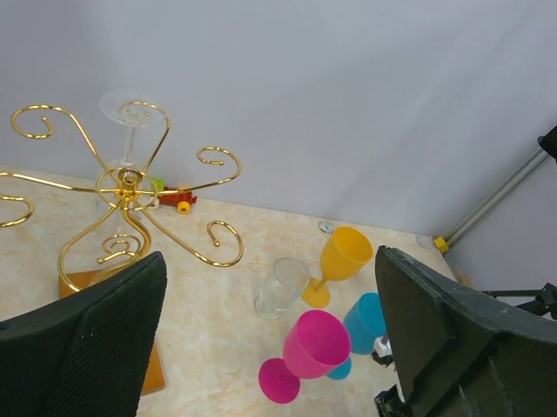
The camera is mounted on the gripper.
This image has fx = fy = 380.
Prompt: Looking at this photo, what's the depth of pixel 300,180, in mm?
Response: That's 879 millimetres.

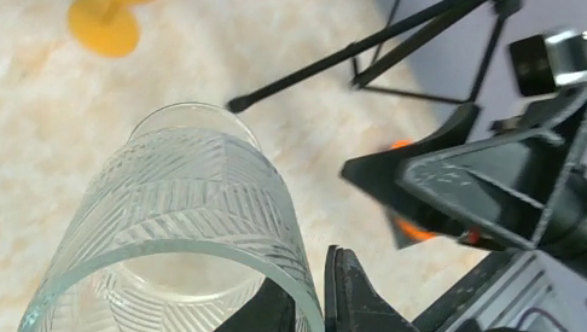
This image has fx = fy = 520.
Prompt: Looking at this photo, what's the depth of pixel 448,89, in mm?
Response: That's 887 millimetres.

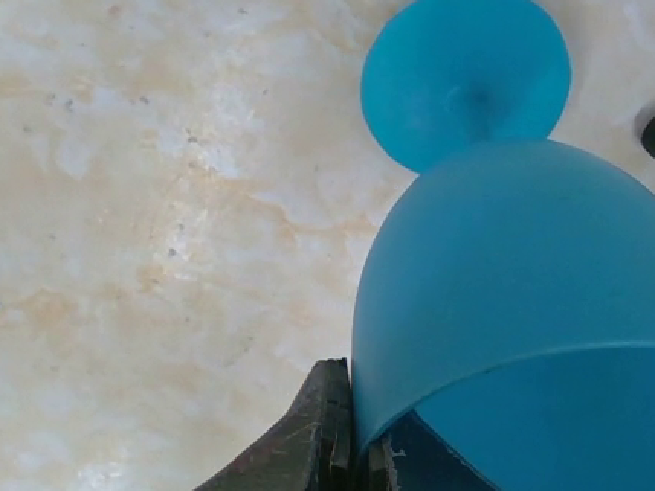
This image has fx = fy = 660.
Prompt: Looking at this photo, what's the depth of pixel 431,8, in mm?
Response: That's 227 millimetres.

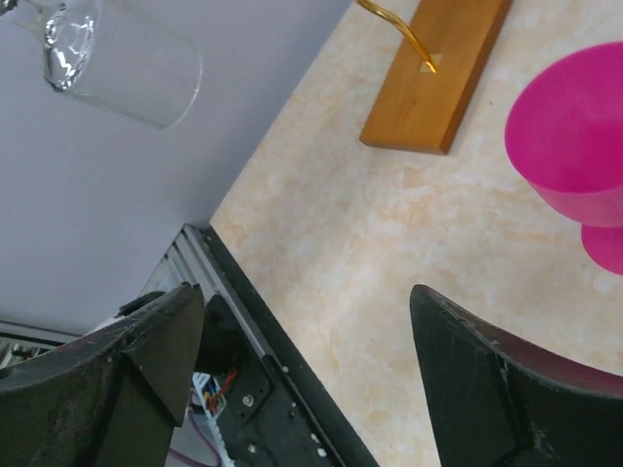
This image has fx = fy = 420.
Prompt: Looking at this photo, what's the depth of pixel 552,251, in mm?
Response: That's 349 millimetres.

